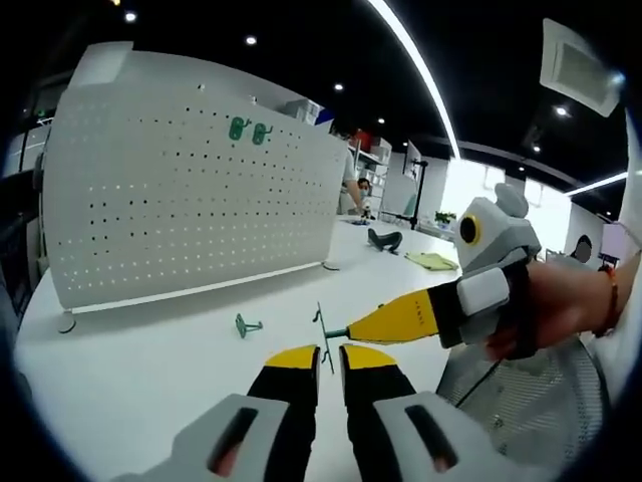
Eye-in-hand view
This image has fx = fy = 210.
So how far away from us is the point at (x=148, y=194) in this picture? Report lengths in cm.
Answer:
Approximately 24.1cm
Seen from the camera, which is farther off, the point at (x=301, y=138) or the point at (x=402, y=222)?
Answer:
The point at (x=402, y=222)
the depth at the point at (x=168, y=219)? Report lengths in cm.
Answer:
Approximately 28.1cm
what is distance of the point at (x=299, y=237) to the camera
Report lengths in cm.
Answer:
Approximately 54.5cm
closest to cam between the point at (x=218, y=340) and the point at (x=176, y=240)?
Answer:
The point at (x=218, y=340)
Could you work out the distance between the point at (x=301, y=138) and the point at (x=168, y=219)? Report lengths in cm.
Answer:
Approximately 33.1cm
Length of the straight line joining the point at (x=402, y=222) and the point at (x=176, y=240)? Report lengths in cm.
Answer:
Approximately 221.2cm
